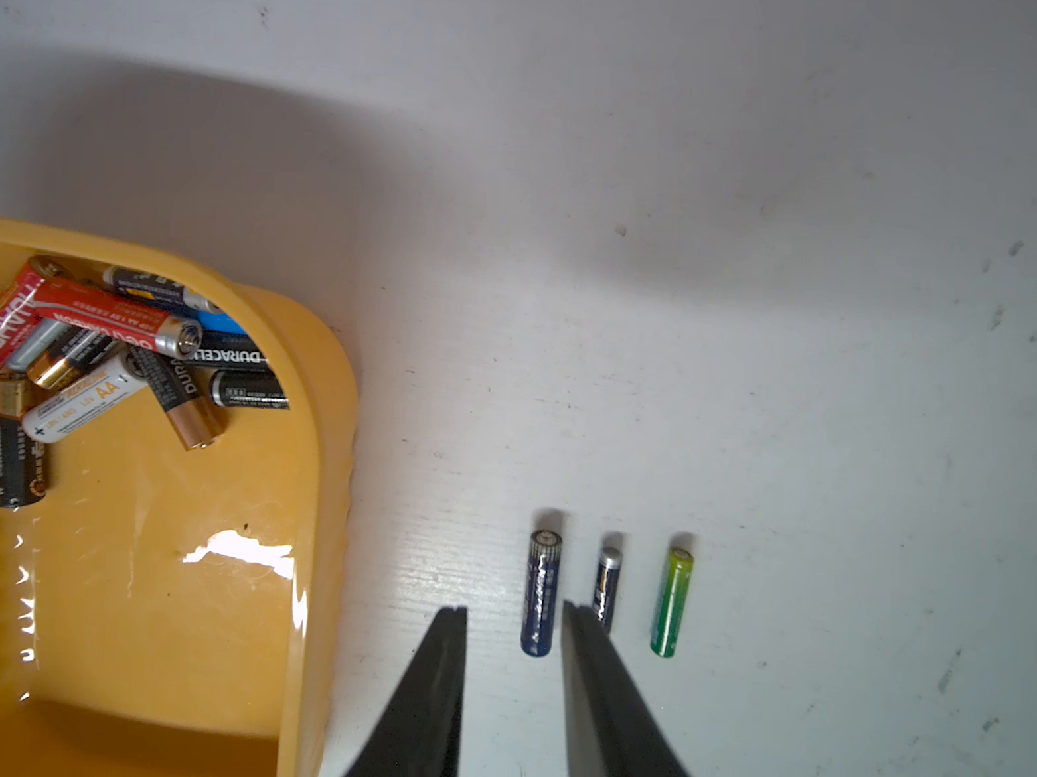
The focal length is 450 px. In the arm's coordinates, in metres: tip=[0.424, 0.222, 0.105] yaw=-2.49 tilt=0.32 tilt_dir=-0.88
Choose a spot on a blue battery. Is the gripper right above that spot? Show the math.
Blue battery: pixel (546, 543)
Going straight down, the gripper lands at: (512, 473)
Error right in the image ≈ 0.014 m
Error up in the image ≈ -0.023 m
Image right, in the arm's axes = (cos(yaw), sin(yaw)) = (cos(-2.49), sin(-2.49)) = (-0.795, -0.606)
Image up, in the arm's axes = (-sin(yaw), cos(yaw)) = (0.606, -0.795)
Move = error right × image right + error up × image up = 0.014 × (-0.795, -0.606) + (-0.023) × (0.606, -0.795) = (-0.025, 0.010) m
New position = tip + move = (0.424, 0.222) + (-0.025, 0.010) = (0.399, 0.232) m
Length of the move = √((-0.025)² + 0.010²) = 0.027 m
Lined up (within 0.02 m)? 0.027 ≥ 0.02, so no
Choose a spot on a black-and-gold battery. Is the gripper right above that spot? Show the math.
Black-and-gold battery: pixel (19, 474)
Going straight down, the gripper lands at: (512, 473)
Error right in the image ≈ -0.193 m
Error up in the image ≈ 0.003 m
Image right, in the arm's axes = (cos(yaw), sin(yaw)) = (cos(-2.49), sin(-2.49)) = (-0.795, -0.606)
Image up, in the arm's axes = (-sin(yaw), cos(yaw)) = (0.606, -0.795)
Move = error right × image right + error up × image up = -0.193 × (-0.795, -0.606) + 0.003 × (0.606, -0.795) = (0.155, 0.115) m
New position = tip + move = (0.424, 0.222) + (0.155, 0.115) = (0.579, 0.337) m
Length of the move = √(0.155² + 0.115²) = 0.193 m
Lined up (within 0.02 m)? 0.193 ≥ 0.02, so no
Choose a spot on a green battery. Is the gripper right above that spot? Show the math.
Green battery: pixel (678, 568)
Going straight down, the gripper lands at: (512, 473)
Error right in the image ≈ 0.069 m
Error up in the image ≈ -0.034 m
Image right, in the arm's axes = (cos(yaw), sin(yaw)) = (cos(-2.49), sin(-2.49)) = (-0.795, -0.606)
Image up, in the arm's axes = (-sin(yaw), cos(yaw)) = (0.606, -0.795)
Move = error right × image right + error up × image up = 0.069 × (-0.795, -0.606) + (-0.034) × (0.606, -0.795) = (-0.075, -0.015) m
New position = tip + move = (0.424, 0.222) + (-0.075, -0.015) = (0.349, 0.207) m
Length of the move = √((-0.075)² + (-0.015)²) = 0.076 m
Lined up (within 0.02 m)? 0.076 ≥ 0.02, so no
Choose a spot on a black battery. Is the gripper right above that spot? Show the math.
Black battery: pixel (240, 388)
Going straight down, the gripper lands at: (512, 473)
Error right in the image ≈ -0.101 m
Error up in the image ≈ 0.036 m
Image right, in the arm's axes = (cos(yaw), sin(yaw)) = (cos(-2.49), sin(-2.49)) = (-0.795, -0.606)
Image up, in the arm's axes = (-sin(yaw), cos(yaw)) = (0.606, -0.795)
Move = error right × image right + error up × image up = -0.101 × (-0.795, -0.606) + 0.036 × (0.606, -0.795) = (0.102, 0.033) m
New position = tip + move = (0.424, 0.222) + (0.102, 0.033) = (0.526, 0.255) m
Length of the move = √(0.102² + 0.033²) = 0.107 m
Lined up (within 0.02 m)? 0.107 ≥ 0.02, so no
